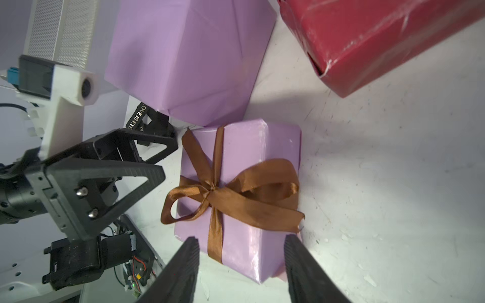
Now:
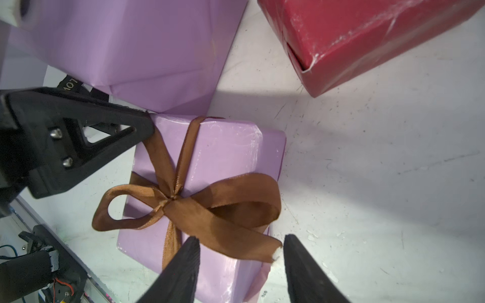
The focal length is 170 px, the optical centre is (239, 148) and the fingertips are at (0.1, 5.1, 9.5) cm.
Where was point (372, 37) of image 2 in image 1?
[388, 36]
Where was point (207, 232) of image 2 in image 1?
[243, 212]
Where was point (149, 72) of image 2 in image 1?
[195, 95]
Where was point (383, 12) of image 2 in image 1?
[392, 12]
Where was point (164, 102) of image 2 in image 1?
[206, 117]
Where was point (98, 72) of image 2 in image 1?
[161, 100]
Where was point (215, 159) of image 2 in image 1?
[237, 153]
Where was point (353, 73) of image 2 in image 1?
[381, 70]
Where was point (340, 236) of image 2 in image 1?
[377, 238]
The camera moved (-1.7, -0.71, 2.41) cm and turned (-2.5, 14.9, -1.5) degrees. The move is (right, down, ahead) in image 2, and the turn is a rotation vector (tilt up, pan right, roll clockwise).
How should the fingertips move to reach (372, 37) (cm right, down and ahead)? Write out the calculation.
In image 1: (388, 36)
Lens distortion: small
With the camera's turn undone = (388, 36) rotated by (2.5, -14.9, 1.5) degrees = (328, 48)
Shift in x = 328 - 372 = -44 px
Pixels from centre = 328 - 239 = 89 px
Depth = (focal length * move right - pixels from centre * move ahead) / shift = (170 * (-1.7) - 89 * 2.41) / (-44) = (-289 - 214.49) / (-44) = -503.49 / (-44) = 11.4 cm
Right of the camera: about 9.0 cm
Down from the camera: about -6.9 cm
Offset = (right, down, depth) - fingertips = (9.0, -6.9, 11.4) - (0.1, 5.1, 9.5) = (8.9, -12.0, 1.9) cm
If I closed now, would that point be between the fingertips? no
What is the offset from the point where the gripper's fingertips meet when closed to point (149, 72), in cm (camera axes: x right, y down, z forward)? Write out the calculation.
In image 1: (195, 95)
Lens distortion: small
With the camera's turn undone = (195, 95) rotated by (2.5, -14.9, 1.5) degrees = (144, 78)
Shift in y = 78 - 72 = 6 px, too small to triangulate
Depth: about 14.1 cm
Right of the camera: about -7.4 cm
Down from the camera: about -5.9 cm
Offset = (right, down, depth) - fingertips = (-7.4, -5.9, 14.1) - (0.1, 5.1, 9.5) = (-7.5, -11.0, 4.6) cm
If I closed now, would that point be between the fingertips? no
